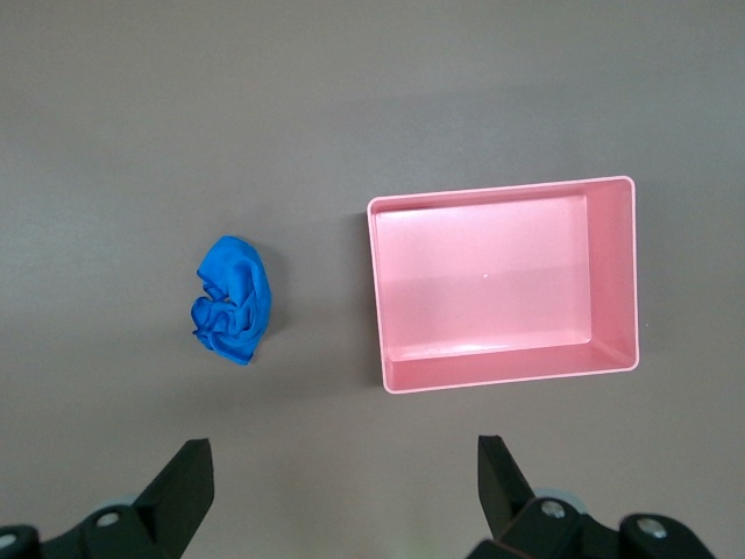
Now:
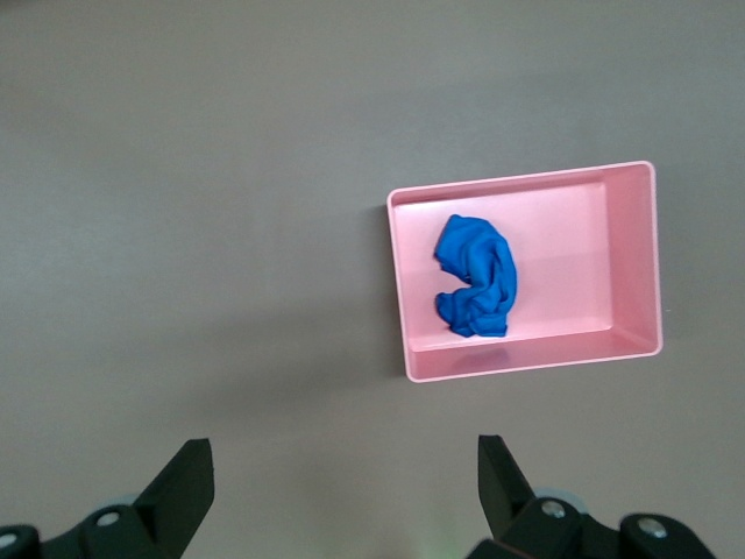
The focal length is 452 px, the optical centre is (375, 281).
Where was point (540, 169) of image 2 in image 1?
[523, 181]
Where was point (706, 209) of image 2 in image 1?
[684, 225]
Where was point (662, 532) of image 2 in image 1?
on the gripper
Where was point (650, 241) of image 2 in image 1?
[629, 256]
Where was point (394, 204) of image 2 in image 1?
[374, 212]
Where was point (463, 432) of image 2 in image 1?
[439, 443]
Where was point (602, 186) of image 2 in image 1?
[583, 200]
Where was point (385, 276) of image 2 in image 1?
[365, 284]
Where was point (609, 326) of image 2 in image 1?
[588, 339]
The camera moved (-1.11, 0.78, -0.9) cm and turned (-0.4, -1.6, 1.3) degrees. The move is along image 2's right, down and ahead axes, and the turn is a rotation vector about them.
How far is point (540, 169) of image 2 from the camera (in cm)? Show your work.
Match in image 1: (523, 181)
Lens distortion: small
Without the rotation = (523, 181) rotated by (0.4, 1.6, -1.3) degrees = (535, 173)
Shift in x = 535 - 540 = -5 px, too small to triangulate
Depth by eye ~ 62.5 cm
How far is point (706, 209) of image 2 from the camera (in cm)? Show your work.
Match in image 1: (684, 225)
Lens distortion: small
Without the rotation = (684, 225) rotated by (0.4, 1.6, -1.3) degrees = (702, 213)
Shift in x = 702 - 706 = -4 px, too small to triangulate
Depth by eye ~ 62.8 cm
